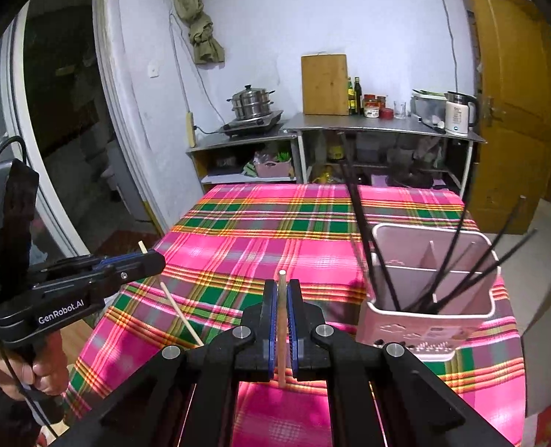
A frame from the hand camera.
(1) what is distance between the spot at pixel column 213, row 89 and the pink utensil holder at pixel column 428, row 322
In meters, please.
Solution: Approximately 1.940 meters
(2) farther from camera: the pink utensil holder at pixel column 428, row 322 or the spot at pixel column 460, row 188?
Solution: The spot at pixel column 460, row 188
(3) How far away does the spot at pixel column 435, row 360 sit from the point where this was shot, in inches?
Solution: Approximately 7.9 inches
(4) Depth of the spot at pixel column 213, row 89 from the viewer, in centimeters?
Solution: Approximately 156.2 centimeters
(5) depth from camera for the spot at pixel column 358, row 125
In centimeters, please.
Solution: Approximately 109.6 centimeters
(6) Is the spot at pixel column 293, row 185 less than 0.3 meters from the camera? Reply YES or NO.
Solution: NO
